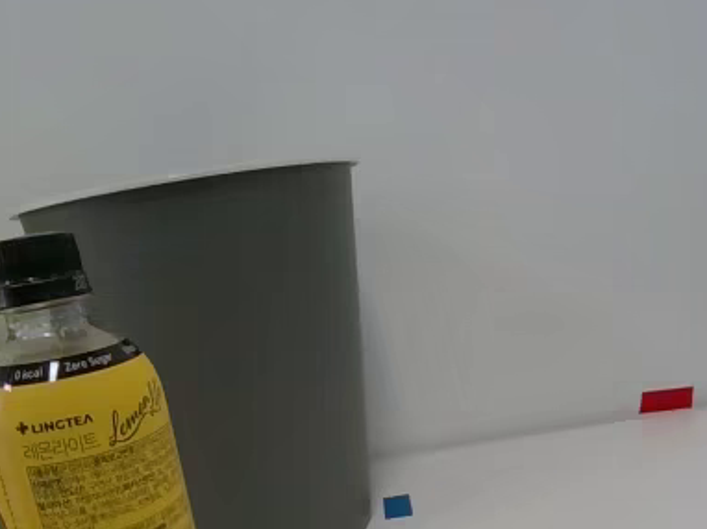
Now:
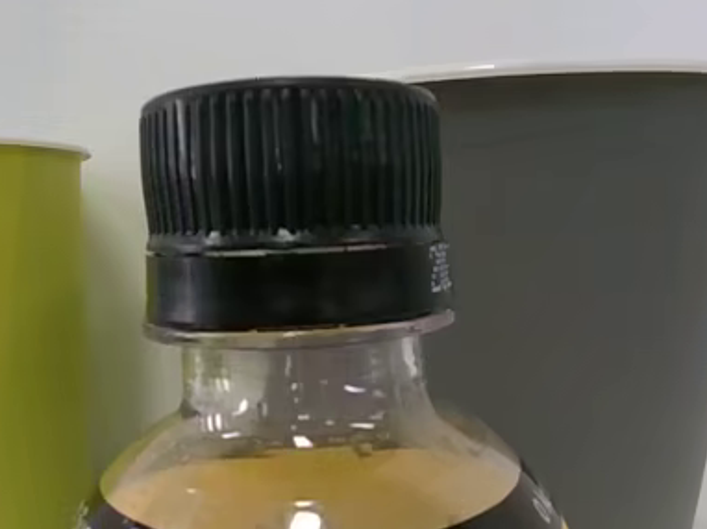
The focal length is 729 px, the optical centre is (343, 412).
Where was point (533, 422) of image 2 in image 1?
[227, 359]
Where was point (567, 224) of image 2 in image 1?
[216, 250]
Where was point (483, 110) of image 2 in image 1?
[158, 199]
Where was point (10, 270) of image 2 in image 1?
out of view
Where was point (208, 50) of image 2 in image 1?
[12, 153]
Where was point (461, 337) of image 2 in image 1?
[176, 318]
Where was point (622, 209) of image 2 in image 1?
[245, 239]
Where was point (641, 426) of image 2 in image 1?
[291, 353]
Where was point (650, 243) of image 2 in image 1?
[266, 254]
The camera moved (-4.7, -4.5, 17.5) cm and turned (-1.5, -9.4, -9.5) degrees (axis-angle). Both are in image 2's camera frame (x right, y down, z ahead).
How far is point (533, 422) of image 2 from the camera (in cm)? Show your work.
In image 1: (227, 359)
Lens distortion: small
Corrected for the turn = (227, 359) rotated by (1.5, 9.4, 9.5) degrees = (359, 332)
Parallax in x = 359 - 533 = -174 px
Pixels from centre = 359 - 343 = 16 px
Depth = (focal length × move right - pixels from centre × move ahead) / parallax = (729 × (-4.7) - 16 × 17.5) / (-174) = (-3426.3 - 280) / (-174) = -3706.3 / (-174) = 21.3 cm
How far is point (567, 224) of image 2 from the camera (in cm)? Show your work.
In image 1: (216, 250)
Lens distortion: small
Corrected for the turn = (216, 250) rotated by (1.5, 9.4, 9.5) degrees = (366, 223)
Parallax in x = 366 - 567 = -201 px
Pixels from centre = 366 - 343 = 23 px
Depth = (focal length × move right - pixels from centre × move ahead) / parallax = (729 × (-4.7) - 23 × 17.5) / (-201) = (-3426.3 - 402.5) / (-201) = -3828.8 / (-201) = 19.0 cm
